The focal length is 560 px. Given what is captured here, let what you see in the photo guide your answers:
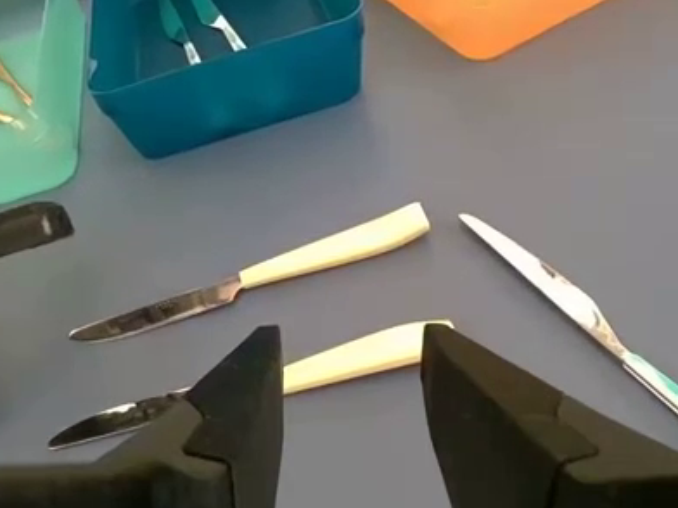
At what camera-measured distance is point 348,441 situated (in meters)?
0.262

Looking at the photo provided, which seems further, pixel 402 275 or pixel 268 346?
pixel 402 275

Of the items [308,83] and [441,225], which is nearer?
[441,225]

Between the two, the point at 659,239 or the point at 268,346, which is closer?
the point at 268,346

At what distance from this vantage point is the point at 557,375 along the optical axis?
0.267 meters

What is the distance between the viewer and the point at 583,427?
0.069 m

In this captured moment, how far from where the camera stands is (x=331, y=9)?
1.461 feet

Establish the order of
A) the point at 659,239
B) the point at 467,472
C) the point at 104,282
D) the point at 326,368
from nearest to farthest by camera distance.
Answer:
1. the point at 467,472
2. the point at 326,368
3. the point at 659,239
4. the point at 104,282

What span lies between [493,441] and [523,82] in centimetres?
35.6

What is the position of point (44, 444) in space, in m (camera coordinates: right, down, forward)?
(-0.155, 0.101, 0.281)

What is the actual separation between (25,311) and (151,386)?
0.110 m

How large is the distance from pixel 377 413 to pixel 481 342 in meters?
0.062

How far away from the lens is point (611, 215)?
31.5 centimetres

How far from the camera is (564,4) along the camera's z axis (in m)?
0.405

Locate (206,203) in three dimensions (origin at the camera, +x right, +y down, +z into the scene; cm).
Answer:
(-8.8, -3.4, 36.7)

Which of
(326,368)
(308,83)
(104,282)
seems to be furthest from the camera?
(308,83)

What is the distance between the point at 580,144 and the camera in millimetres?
347

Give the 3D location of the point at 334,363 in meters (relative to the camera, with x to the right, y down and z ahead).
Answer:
(-0.003, 0.054, 0.277)

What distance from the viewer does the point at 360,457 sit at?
0.844 ft

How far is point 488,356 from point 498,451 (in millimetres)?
20

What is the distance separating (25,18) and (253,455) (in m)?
0.605

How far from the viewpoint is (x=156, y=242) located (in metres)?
0.353

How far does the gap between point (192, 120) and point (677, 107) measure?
0.301m
